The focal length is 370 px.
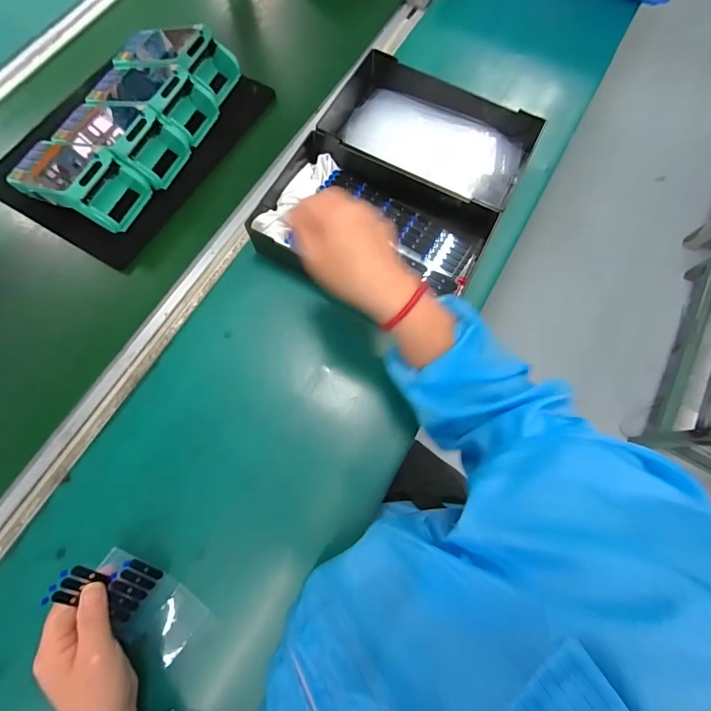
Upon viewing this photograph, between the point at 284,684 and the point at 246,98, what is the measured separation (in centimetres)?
66.9

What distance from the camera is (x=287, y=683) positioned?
9.78 inches

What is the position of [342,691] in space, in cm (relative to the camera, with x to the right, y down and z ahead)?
(-0.8, 19.6, 21.4)

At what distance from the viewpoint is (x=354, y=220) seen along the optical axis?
28.6 cm

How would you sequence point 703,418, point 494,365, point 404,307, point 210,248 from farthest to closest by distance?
point 703,418 > point 210,248 > point 494,365 > point 404,307

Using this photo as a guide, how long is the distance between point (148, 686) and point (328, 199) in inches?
17.99

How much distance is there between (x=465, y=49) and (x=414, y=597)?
761mm

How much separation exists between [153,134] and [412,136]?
0.34 m

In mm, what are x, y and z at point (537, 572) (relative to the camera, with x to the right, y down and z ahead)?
(87, 104, 175)

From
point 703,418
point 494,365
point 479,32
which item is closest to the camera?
point 494,365

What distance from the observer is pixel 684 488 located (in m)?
0.25

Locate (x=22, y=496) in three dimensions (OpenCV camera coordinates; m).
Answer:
(-0.341, 0.144, 0.376)

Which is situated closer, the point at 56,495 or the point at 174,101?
the point at 56,495

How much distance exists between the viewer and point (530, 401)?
304mm

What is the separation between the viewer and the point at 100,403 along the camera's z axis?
15.99 inches

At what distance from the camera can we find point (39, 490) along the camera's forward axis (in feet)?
1.25

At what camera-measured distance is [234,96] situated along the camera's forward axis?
528mm

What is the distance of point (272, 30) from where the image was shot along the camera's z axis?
84.9 cm

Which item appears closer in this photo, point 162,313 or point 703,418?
point 162,313

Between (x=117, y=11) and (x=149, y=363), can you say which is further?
(x=117, y=11)

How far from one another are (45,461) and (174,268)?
26.4 centimetres

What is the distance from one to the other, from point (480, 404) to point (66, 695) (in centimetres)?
39.3

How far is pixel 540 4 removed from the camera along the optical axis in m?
0.66
